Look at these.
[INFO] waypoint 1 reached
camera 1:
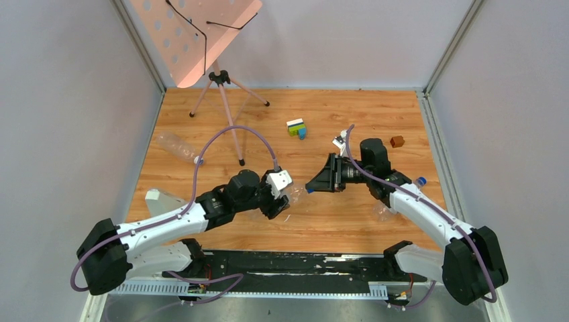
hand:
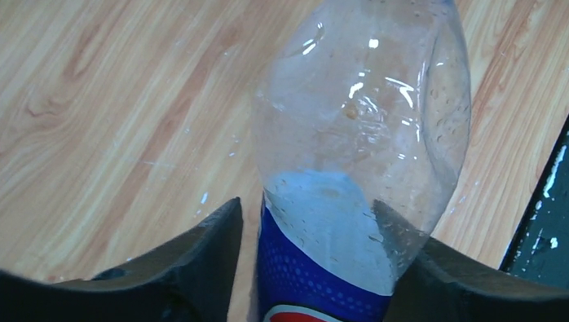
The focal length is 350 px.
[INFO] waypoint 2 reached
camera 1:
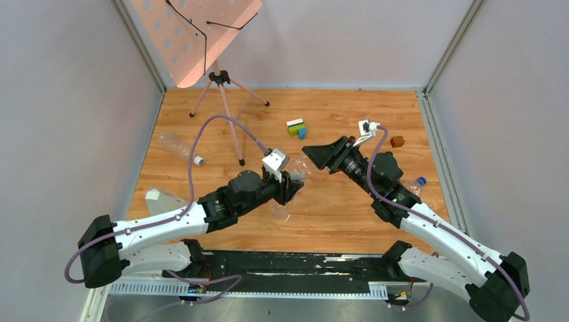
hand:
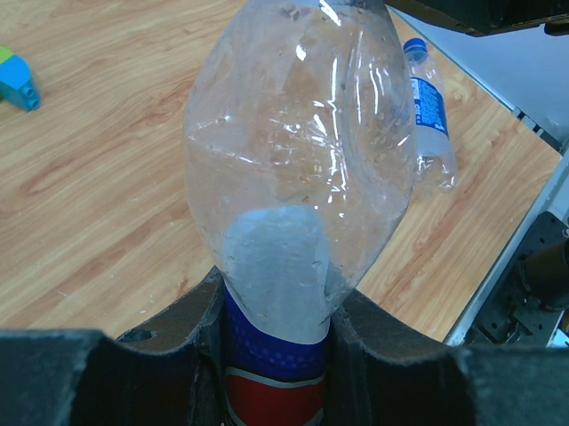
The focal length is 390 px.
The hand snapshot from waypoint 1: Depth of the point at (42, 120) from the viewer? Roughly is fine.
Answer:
29cm
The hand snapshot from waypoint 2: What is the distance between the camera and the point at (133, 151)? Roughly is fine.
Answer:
37cm
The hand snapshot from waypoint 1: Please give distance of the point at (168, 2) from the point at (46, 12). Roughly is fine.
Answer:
10cm
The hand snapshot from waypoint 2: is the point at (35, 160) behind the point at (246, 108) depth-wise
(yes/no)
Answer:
Yes
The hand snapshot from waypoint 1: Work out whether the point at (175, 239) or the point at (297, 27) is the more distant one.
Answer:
The point at (297, 27)
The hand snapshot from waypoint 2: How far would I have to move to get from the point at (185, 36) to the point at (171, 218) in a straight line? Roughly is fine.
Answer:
24cm
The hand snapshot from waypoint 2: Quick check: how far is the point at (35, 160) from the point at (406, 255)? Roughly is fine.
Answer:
37cm
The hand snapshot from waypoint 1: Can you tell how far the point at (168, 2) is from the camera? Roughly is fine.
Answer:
30cm
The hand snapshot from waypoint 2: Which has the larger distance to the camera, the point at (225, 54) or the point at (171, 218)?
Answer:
The point at (171, 218)
